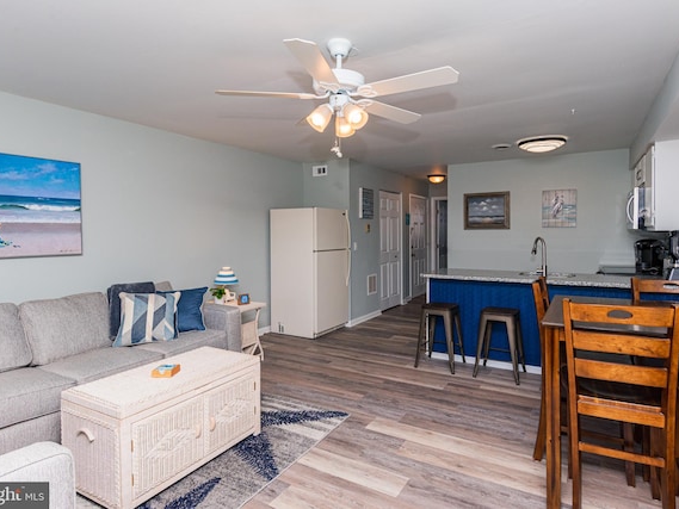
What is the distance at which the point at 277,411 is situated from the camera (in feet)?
10.2

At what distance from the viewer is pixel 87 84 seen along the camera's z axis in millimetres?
2899

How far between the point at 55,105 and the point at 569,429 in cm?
418

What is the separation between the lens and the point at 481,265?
609cm

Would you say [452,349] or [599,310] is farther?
[452,349]

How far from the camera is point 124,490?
2.00 m

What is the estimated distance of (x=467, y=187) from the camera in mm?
6162

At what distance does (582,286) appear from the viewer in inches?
139

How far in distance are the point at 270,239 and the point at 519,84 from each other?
3619 millimetres

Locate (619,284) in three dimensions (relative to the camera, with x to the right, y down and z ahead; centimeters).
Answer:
(228, 24, 330)

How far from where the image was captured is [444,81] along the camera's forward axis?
204 cm

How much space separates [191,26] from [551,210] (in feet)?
16.5

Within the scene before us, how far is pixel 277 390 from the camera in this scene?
353 cm

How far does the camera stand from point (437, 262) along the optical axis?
8768 millimetres

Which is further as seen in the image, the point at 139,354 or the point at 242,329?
the point at 242,329

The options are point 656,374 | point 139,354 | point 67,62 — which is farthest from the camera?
point 139,354

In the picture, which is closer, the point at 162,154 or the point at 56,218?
the point at 56,218

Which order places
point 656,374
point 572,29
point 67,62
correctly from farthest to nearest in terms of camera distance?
point 67,62 > point 572,29 > point 656,374

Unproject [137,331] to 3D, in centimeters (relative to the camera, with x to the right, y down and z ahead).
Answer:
(-159, 61, 328)

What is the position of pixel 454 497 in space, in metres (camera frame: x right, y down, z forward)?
(0.59, 1.24, 2.09)

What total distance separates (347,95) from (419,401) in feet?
7.73

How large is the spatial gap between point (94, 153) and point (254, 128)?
4.62 feet

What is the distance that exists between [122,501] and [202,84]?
2540 millimetres
